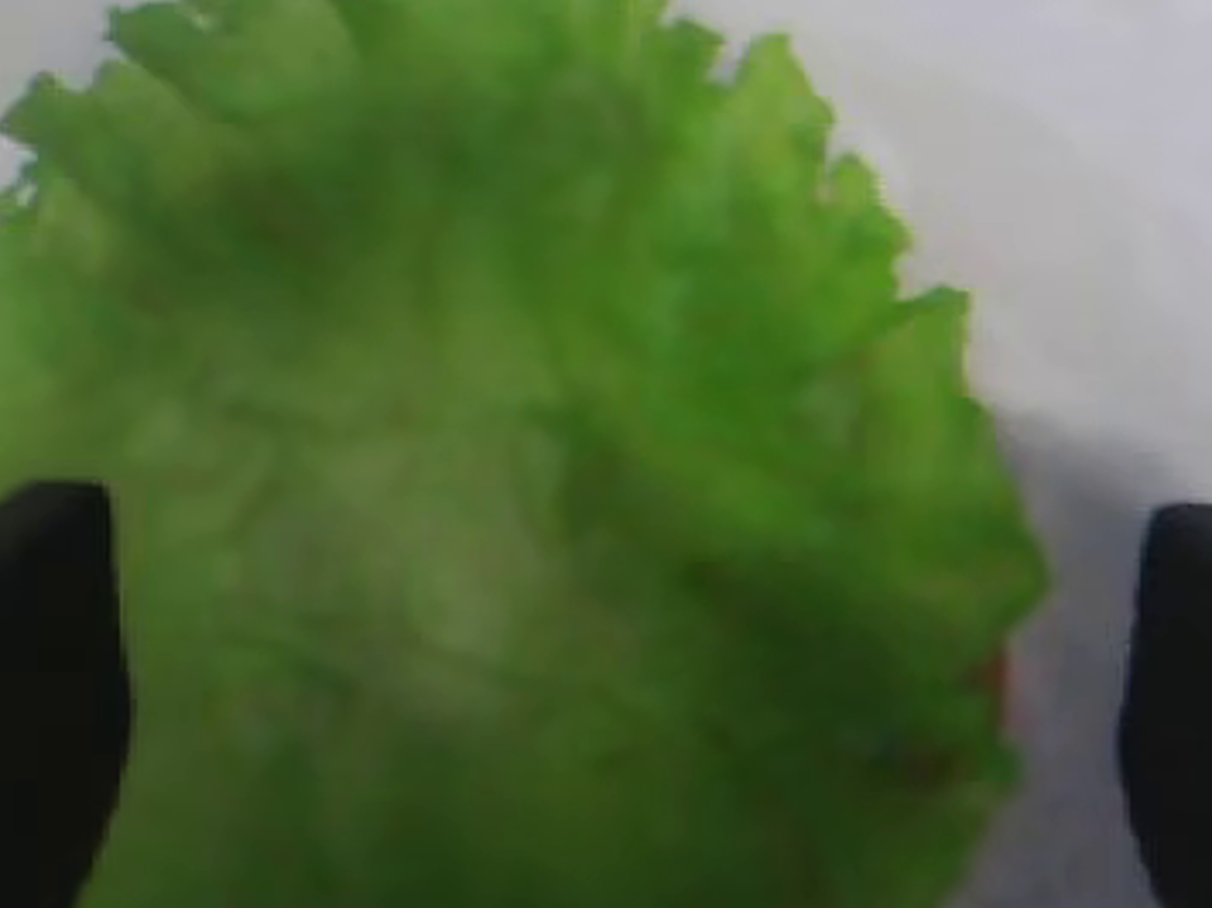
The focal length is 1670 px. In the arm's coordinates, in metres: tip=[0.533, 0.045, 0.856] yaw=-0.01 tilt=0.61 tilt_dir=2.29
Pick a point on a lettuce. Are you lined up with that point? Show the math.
Lettuce: pixel (583, 553)
Going straight down, the gripper lands at: (739, 549)
Error right in the picture ≈ -0.014 m
Error up in the picture ≈ -0.001 m
Picture right, in the arm's axes = (cos(yaw), sin(yaw)) = (cos(-0.01), sin(-0.01)) = (1.000, -0.010)
Picture up, in the arm's axes = (-sin(yaw), cos(yaw)) = (0.010, 1.000)
Move = error right · picture right + error up · picture up = -0.014 · (1.000, -0.010) + (-0.001) · (0.010, 1.000) = (-0.014, -0.001) m
Target = tip + move = (0.533, 0.045) + (-0.014, -0.001) = (0.519, 0.044) m
Length of the move = √((-0.014)² + (-0.001)²) = 0.014 m
Lined up (within 0.02 m)? 0.014 < 0.02, so yes
